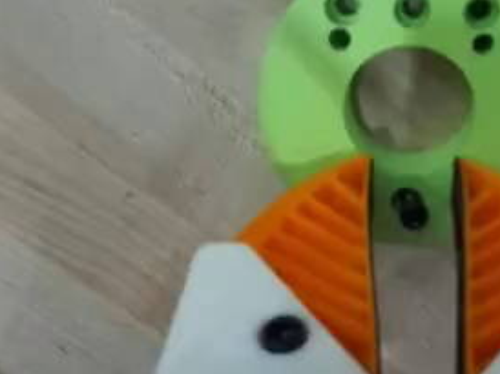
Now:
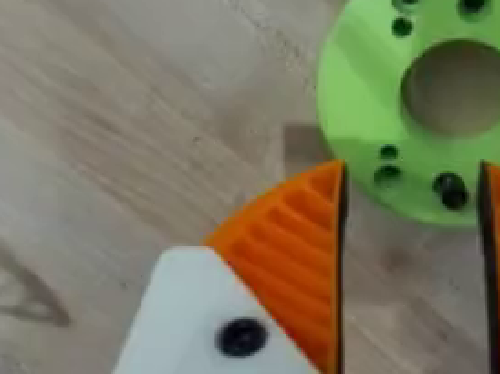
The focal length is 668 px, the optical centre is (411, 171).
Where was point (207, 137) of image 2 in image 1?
[138, 192]
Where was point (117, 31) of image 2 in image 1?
[40, 89]
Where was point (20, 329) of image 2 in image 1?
out of view
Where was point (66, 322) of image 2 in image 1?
out of view
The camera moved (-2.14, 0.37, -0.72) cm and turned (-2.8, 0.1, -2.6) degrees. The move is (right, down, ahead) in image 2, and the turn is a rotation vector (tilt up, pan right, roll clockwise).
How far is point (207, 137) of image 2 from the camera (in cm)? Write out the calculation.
In image 1: (138, 192)
Lens distortion: small
Corrected for the turn = (138, 192) rotated by (2.8, -0.1, 2.6) degrees = (137, 147)
Shift in x = 137 - 207 = -70 px
Pixels from centre = 137 - 411 = -274 px
Depth = (focal length · move right - pixels from centre · move ahead) / shift = (668 · (-2.14) - (-274) · (-0.72)) / (-70) = (-1429.52 - 197.28) / (-70) = -1626.8 / (-70) = 23.2 cm
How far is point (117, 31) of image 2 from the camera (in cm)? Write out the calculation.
In image 1: (40, 89)
Lens distortion: small
Corrected for the turn = (40, 89) rotated by (2.8, -0.1, 2.6) degrees = (40, 39)
Shift in x = 40 - 117 = -77 px
Pixels from centre = 40 - 411 = -371 px
Depth = (focal length · move right - pixels from centre · move ahead) / shift = (668 · (-2.14) - (-371) · (-0.72)) / (-77) = (-1429.52 - 267.12) / (-77) = -1696.64 / (-77) = 22.0 cm
